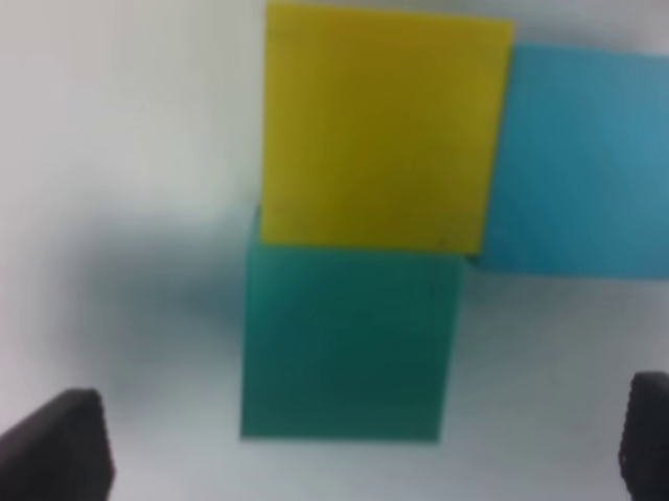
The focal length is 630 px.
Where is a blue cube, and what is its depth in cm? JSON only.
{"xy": [579, 157], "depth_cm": 12.0}
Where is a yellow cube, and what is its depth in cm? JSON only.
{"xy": [382, 126], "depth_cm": 11.1}
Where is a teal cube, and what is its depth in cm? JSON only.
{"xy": [350, 339], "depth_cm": 12.3}
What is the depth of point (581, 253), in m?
0.124
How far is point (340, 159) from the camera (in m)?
0.112
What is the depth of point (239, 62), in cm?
14.9
